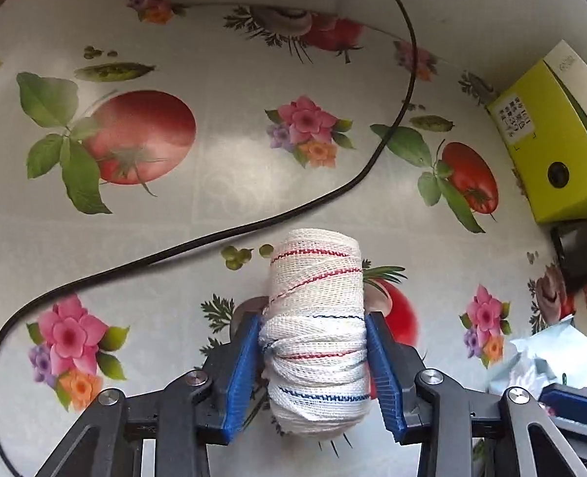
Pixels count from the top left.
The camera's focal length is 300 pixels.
Q: what is distance between the spot at pixel <342, 333> and the flowered tablecloth @ <224, 170>
[mm] Roughly is fine. Reply in plain English.
A: They're about 104 mm apart.
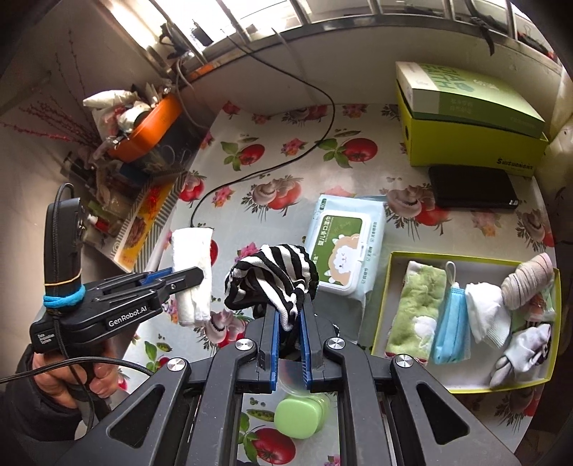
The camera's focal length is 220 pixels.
Q: what is distance between the bundled black-and-white striped sock @ <275, 276> and the blue face mask @ <452, 323>
[mm] Roughly is fine. Reply in plain English.
A: They're about 199 mm apart.
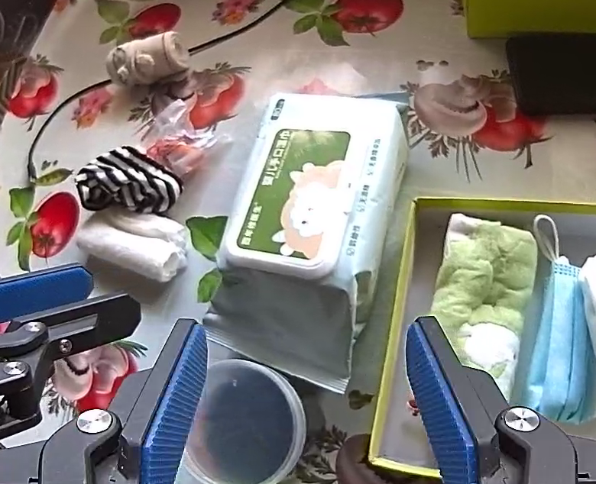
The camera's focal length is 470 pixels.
Q: what is distance between the beige sock @ <147, 59> and the black-and-white striped sock @ <128, 189>
[mm] Roughly is fine. Reply in plain English.
A: They're about 141 mm apart.
